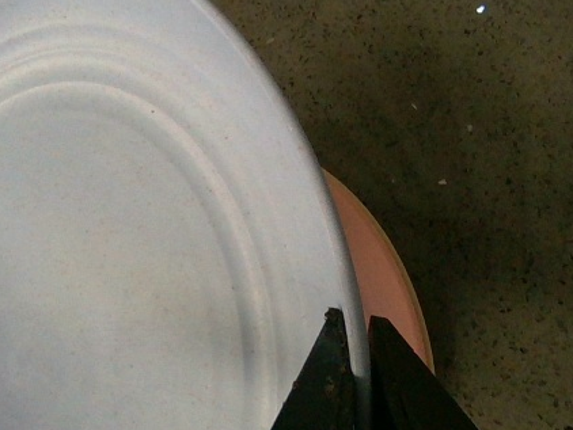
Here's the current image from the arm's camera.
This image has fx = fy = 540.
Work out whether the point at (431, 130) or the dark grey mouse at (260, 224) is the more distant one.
Dark grey mouse not found.
Camera-wise, the point at (174, 379) or the pink plate at (387, 274), which is closer?
The point at (174, 379).
